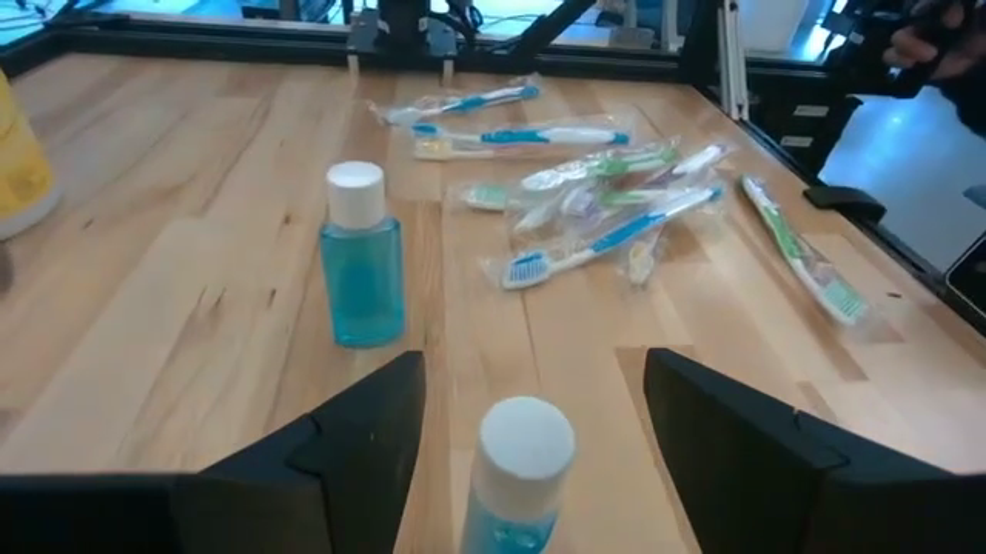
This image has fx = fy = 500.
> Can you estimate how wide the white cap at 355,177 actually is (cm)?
2.2cm
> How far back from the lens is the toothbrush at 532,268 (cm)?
29.5cm
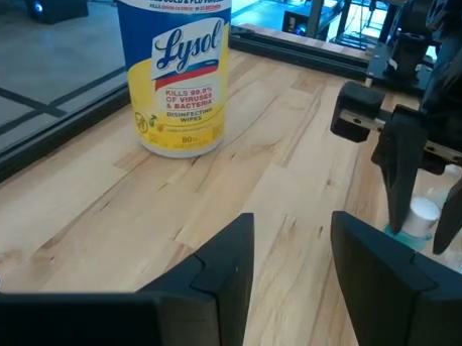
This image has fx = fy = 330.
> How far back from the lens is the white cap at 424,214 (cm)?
22.6cm
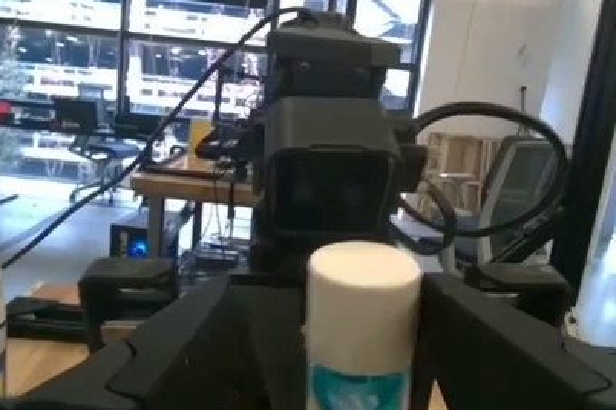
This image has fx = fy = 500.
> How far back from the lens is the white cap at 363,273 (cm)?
9.7cm
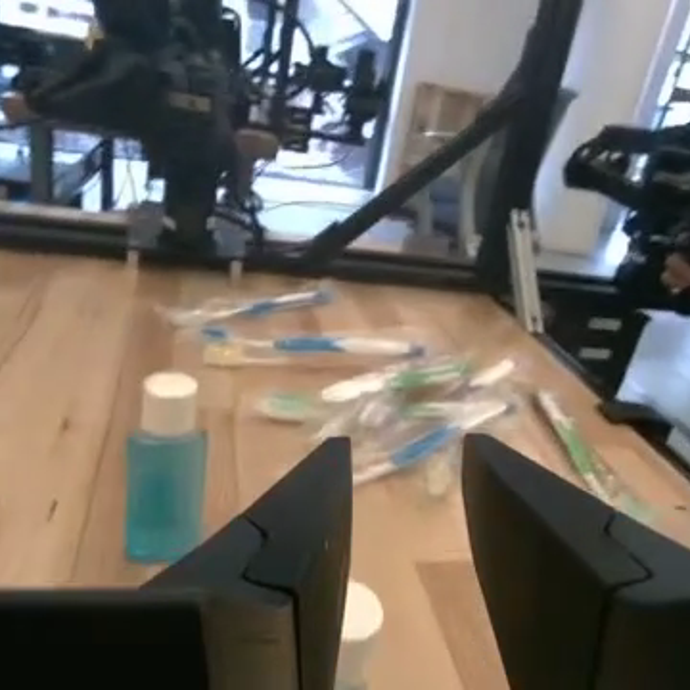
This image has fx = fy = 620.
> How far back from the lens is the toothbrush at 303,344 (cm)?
50.9cm
